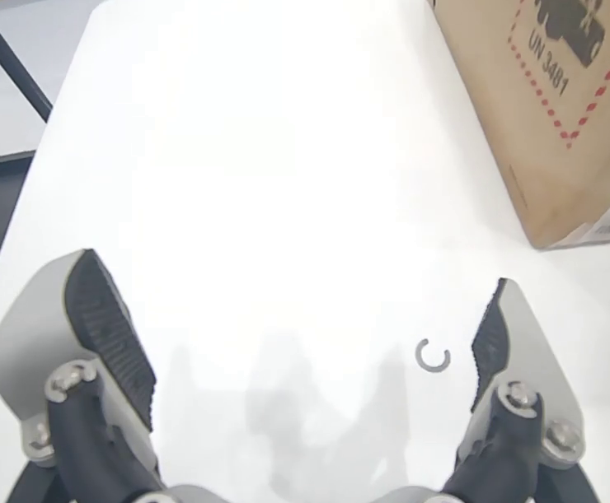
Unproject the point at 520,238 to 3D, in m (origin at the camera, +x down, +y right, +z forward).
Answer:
(-0.008, 0.133, 0.245)

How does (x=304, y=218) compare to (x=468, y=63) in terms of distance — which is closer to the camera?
(x=304, y=218)

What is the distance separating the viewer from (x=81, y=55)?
39.6cm

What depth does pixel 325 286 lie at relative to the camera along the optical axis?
0.237 metres

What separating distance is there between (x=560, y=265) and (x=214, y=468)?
0.223m

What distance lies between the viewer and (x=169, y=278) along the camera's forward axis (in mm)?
249

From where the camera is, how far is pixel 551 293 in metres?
0.223

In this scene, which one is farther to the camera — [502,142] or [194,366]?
[502,142]

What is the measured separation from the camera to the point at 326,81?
337mm

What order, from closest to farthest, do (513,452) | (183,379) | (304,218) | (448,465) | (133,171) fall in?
(513,452) → (448,465) → (183,379) → (304,218) → (133,171)

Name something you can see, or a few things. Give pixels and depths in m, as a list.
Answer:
- small C-shaped clip [432, 356]: 0.209 m

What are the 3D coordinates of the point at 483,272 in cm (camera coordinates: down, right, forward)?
(1.3, 10.5, 23.3)

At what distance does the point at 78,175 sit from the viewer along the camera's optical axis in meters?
0.306

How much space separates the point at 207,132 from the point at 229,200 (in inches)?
2.98

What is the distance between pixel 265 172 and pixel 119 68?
0.212 metres

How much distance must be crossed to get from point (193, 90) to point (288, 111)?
9.4cm

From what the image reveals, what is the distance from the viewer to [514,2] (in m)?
0.228

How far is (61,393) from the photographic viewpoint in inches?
3.02
